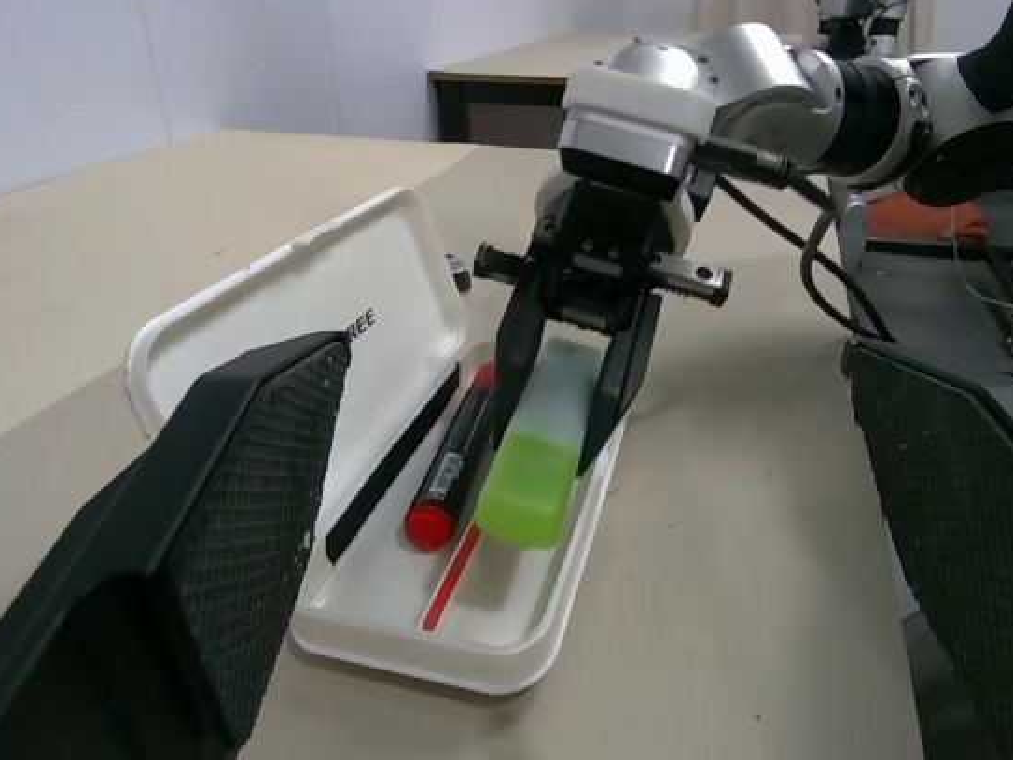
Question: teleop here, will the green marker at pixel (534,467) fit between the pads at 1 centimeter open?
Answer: No.

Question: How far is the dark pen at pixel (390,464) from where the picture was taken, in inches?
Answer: 11.4 inches.

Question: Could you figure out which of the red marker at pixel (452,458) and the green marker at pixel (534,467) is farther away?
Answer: The red marker.

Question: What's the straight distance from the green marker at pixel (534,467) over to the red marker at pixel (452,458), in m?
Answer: 0.050 meters.

